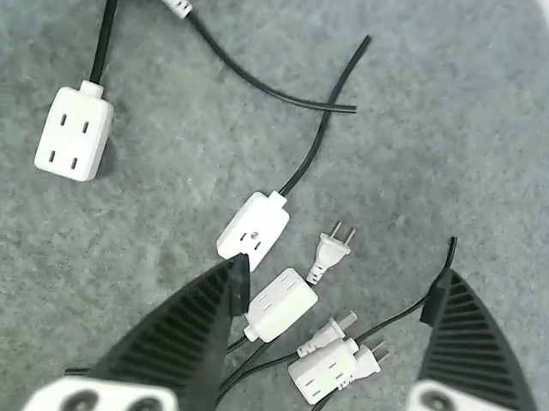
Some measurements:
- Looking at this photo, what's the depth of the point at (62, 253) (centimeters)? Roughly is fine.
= 25
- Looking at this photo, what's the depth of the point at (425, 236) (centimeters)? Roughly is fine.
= 32
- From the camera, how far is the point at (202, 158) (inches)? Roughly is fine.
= 10
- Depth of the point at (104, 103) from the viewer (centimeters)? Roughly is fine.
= 22
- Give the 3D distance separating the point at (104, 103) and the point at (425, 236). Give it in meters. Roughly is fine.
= 0.26
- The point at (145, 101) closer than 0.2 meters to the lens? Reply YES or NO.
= NO
